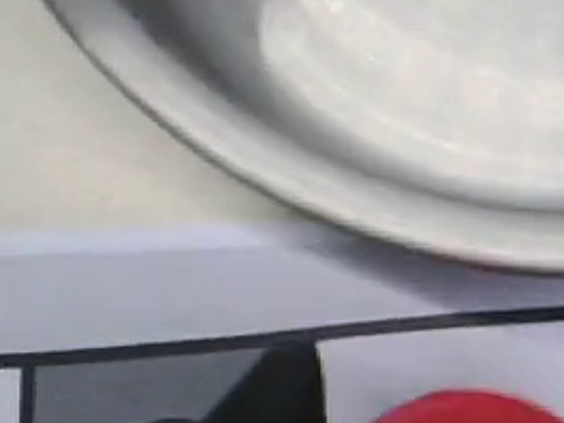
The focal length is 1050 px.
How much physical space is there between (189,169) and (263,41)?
0.025m

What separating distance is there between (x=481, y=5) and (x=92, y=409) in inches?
3.69

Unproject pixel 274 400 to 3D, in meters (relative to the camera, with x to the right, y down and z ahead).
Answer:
(-0.001, 0.018, 0.101)

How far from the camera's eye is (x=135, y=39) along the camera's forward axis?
141 millimetres

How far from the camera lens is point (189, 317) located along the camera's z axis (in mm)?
179

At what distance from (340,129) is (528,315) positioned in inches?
1.73

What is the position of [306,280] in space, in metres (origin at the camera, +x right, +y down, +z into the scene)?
(0.004, 0.012, 0.177)

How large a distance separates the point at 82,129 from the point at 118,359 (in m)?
0.040

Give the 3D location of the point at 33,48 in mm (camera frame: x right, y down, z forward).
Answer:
(-43, -29, 193)

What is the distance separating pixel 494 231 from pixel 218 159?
0.118 feet

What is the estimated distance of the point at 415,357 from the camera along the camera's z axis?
0.171 meters

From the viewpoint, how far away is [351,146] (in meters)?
0.175

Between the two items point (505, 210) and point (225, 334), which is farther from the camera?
point (225, 334)

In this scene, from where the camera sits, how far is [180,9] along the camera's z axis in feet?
0.582

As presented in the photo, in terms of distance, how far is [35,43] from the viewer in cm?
19.3

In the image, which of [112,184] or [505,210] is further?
[112,184]

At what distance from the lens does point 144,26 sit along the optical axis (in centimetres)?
14.2

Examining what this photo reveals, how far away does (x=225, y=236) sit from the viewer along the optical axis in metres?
0.181

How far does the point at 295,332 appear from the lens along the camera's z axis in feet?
0.576
